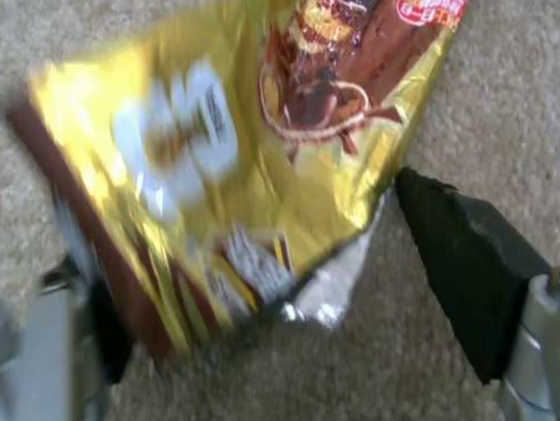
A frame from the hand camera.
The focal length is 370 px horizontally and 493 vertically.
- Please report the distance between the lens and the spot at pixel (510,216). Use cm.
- 13.1 centimeters
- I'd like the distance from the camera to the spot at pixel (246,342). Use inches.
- 4.7 inches
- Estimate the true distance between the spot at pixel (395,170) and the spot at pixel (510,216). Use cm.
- 4.1 centimeters
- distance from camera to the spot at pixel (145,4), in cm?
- 15.3 centimeters
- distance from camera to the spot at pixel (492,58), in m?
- 0.148 meters
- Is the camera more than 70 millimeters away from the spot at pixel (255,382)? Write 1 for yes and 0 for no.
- 1
